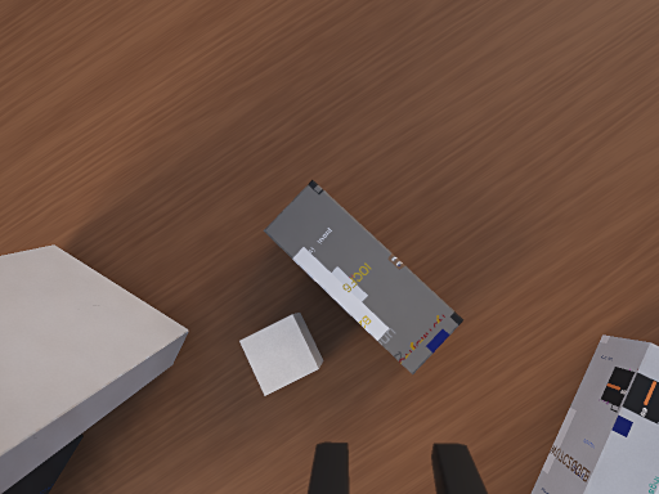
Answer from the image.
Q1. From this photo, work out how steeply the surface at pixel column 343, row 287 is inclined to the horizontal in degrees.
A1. 0°

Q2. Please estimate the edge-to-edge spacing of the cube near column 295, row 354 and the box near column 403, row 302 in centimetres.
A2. 1.8 centimeters

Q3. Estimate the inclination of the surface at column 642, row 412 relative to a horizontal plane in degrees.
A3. 0°

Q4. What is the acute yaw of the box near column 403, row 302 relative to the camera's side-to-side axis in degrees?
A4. 44°

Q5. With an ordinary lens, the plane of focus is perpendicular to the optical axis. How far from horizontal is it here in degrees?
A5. 7°

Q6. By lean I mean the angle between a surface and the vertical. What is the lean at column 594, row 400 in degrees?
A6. 0°

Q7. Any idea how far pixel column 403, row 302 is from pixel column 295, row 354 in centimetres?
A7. 5.2 centimeters

